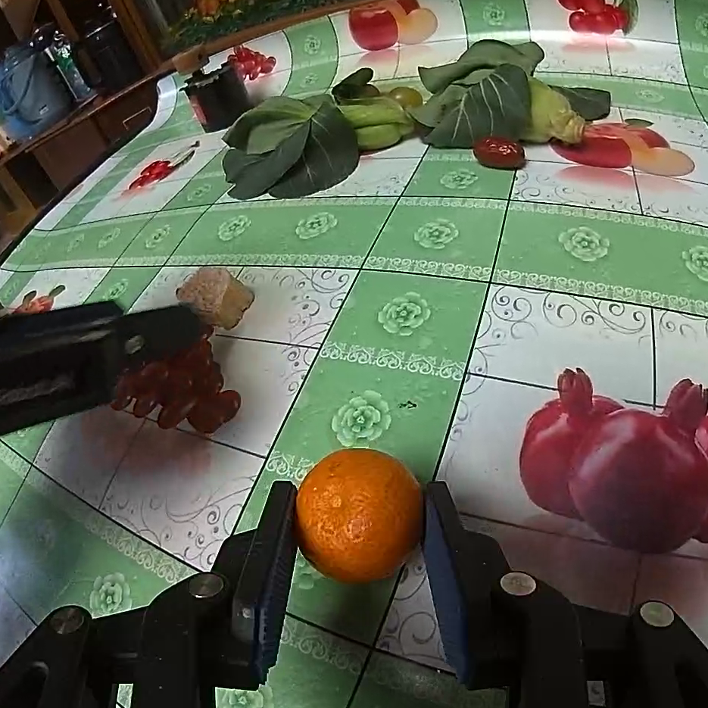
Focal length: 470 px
Question: How much jaw opening does the orange require?
Answer: Approx. 3.0 cm.

Question: Tell me the distance from the viewpoint to the orange.
Answer: Approx. 10.3 cm.

